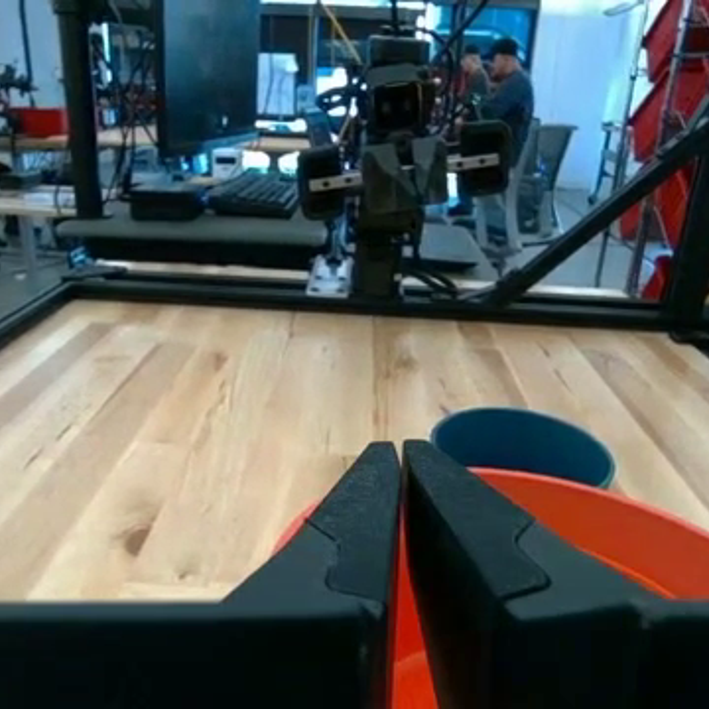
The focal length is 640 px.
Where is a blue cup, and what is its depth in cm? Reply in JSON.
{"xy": [511, 440], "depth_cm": 31.5}
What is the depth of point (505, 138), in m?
0.57
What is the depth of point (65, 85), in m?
1.08
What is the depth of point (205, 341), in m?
0.66
